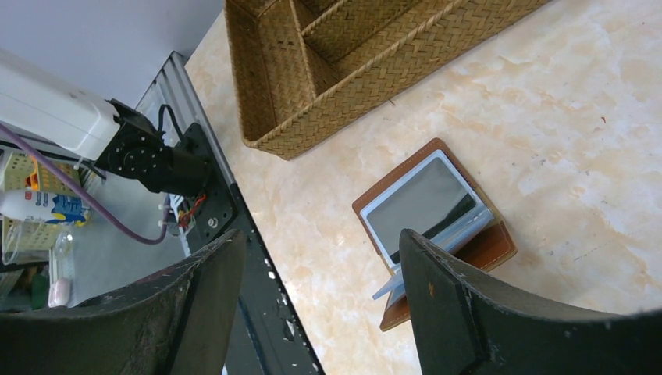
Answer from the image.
From the lens, the brown card holder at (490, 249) is about 24.6 cm away.
Relative to the gripper, the brown card holder is on the right.
